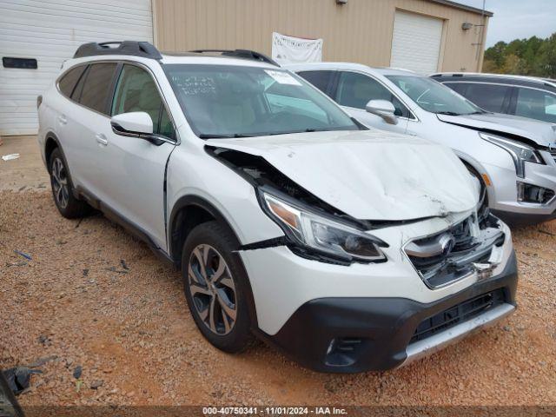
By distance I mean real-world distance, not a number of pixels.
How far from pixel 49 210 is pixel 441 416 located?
4.49m

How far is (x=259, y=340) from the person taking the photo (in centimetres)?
261

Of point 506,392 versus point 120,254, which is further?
point 120,254

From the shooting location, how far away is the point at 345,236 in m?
2.06

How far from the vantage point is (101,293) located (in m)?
3.28

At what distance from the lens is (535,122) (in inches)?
204

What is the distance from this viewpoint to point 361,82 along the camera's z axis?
221 inches

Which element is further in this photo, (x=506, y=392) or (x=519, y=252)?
(x=519, y=252)

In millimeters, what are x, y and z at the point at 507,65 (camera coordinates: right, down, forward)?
(24880, -15474, 48594)

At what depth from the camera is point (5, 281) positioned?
340cm

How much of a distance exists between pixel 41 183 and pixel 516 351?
19.7 feet

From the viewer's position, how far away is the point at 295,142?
104 inches

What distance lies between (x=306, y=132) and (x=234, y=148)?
2.47 ft

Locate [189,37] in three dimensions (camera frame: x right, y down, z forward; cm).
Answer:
(-206, -399, 1048)

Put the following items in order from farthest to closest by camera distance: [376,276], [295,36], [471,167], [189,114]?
[295,36] > [471,167] > [189,114] > [376,276]

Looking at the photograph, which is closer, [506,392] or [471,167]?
[506,392]

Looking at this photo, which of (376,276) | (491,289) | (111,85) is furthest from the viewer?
(111,85)

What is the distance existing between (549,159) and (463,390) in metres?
2.92

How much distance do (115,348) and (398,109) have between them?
399 cm

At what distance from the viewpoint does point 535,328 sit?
3.00m

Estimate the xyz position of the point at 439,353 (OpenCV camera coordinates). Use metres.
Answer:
(0.96, 0.86, 2.67)

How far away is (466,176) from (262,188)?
4.44 feet

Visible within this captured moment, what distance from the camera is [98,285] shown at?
3.39 meters
